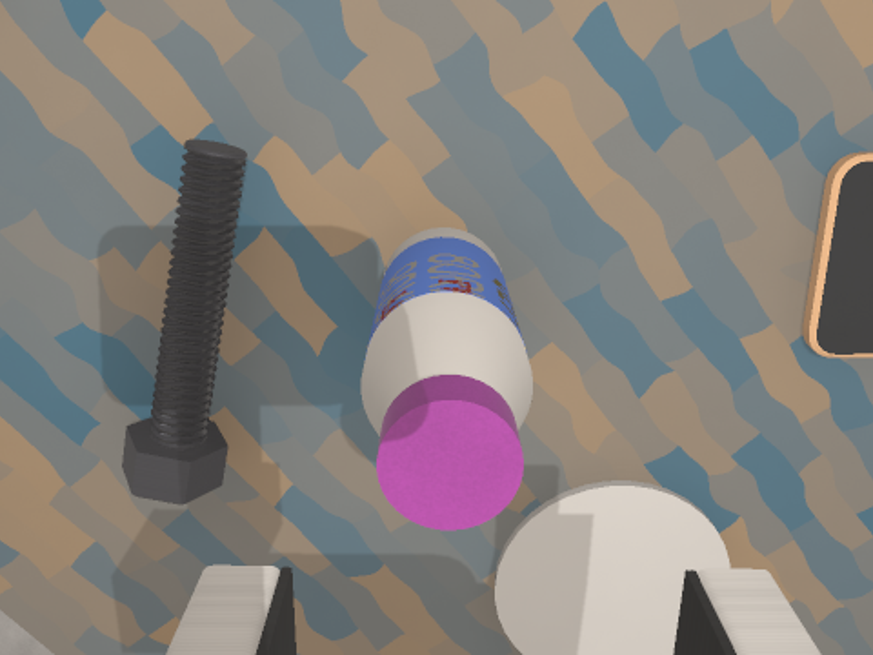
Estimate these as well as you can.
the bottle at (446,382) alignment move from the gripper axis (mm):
left by 6, up by 25
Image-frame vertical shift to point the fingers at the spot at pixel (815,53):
up
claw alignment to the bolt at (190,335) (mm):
left by 90, up by 1
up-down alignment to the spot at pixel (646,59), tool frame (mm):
up by 87
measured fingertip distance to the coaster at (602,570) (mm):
200
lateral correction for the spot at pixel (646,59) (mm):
right by 60
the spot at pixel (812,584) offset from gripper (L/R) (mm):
right by 146
